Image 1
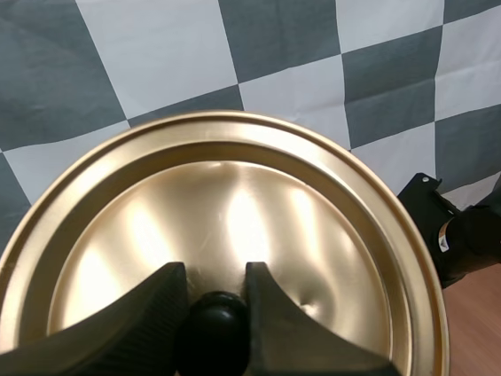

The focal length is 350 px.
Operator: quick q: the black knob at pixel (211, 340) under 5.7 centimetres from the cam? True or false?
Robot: false
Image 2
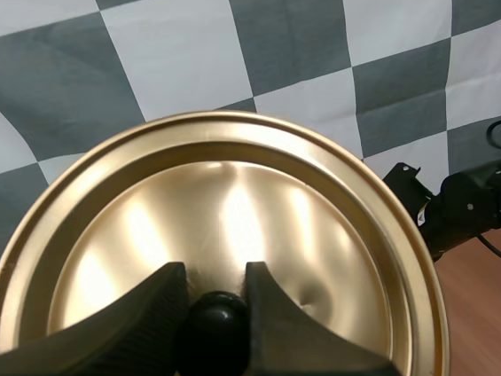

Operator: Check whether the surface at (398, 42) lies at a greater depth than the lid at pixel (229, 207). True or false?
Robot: true
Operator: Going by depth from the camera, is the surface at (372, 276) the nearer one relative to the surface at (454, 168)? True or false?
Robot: true
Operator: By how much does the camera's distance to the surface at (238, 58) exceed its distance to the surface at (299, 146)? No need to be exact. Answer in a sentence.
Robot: The distance from the camera to the surface at (238, 58) exceeds that to the surface at (299, 146) by 33 centimetres.
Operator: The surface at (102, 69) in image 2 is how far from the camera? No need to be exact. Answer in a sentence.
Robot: The distance from the camera to the surface at (102, 69) in image 2 is 44 centimetres.
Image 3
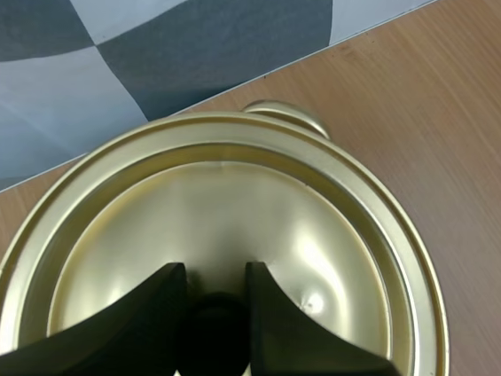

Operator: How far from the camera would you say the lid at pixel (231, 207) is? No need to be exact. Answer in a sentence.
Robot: The estimated depth of the lid at pixel (231, 207) from the camera is 15 centimetres.
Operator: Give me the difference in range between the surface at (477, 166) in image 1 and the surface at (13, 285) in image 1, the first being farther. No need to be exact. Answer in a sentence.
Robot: From the camera, the surface at (477, 166) in image 1 is more distant than the surface at (13, 285) in image 1 by 51 centimetres.
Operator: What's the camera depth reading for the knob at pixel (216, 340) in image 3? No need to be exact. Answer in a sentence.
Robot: The camera sees the knob at pixel (216, 340) in image 3 at a depth of 11 centimetres.
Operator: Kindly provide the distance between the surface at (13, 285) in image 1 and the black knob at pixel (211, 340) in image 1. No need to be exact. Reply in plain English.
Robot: Straight-line distance, the surface at (13, 285) in image 1 to the black knob at pixel (211, 340) in image 1: 8 centimetres.
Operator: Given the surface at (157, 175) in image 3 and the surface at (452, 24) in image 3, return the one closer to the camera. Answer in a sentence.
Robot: Of the surface at (157, 175) in image 3 and the surface at (452, 24) in image 3, the shallower in depth is the surface at (157, 175) in image 3.
